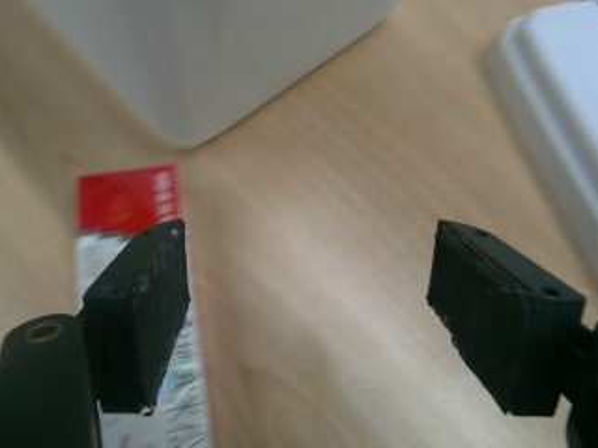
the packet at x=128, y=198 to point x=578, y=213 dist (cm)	19.7
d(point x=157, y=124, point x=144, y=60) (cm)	4.1
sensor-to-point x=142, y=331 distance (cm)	6.9
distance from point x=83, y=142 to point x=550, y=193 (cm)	22.6
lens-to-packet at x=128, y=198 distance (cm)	15.4
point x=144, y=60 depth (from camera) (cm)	13.4
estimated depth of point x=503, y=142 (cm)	21.5
